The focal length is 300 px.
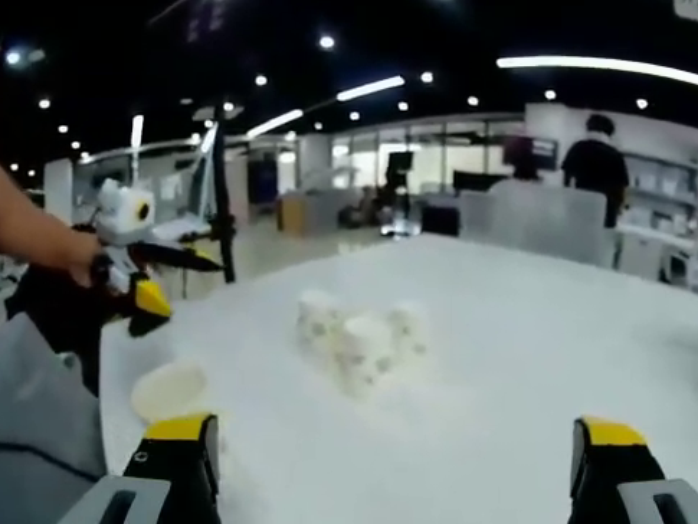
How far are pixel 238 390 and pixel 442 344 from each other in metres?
0.291

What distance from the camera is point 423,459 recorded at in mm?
223

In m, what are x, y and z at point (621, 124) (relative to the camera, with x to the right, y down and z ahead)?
(3.922, -2.237, 2.844)

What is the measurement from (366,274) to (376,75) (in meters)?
4.424

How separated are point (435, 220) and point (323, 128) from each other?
295.0 centimetres

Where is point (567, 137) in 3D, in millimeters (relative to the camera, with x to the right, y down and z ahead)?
(3289, -2055, 3564)

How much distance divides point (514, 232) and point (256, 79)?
4382 mm

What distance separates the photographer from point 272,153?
567.9 cm

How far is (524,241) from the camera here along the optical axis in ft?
3.228

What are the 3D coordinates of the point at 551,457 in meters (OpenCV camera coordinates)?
(0.182, 0.180, 0.191)

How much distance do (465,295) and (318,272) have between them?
375 mm

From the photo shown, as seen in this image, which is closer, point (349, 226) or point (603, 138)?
point (603, 138)

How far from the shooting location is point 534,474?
0.588 ft

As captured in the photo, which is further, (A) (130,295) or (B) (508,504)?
(A) (130,295)

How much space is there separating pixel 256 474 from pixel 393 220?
18.316 feet

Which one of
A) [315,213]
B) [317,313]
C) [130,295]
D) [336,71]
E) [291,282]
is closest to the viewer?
[130,295]

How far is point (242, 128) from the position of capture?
5.542m

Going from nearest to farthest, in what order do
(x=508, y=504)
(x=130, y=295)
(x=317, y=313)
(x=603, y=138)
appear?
(x=508, y=504) < (x=130, y=295) < (x=317, y=313) < (x=603, y=138)

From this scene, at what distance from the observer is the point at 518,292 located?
0.589 metres

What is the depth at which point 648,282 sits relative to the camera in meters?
0.590

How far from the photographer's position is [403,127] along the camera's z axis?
5.541 meters

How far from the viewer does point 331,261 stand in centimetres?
89.3

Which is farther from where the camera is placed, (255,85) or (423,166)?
(423,166)
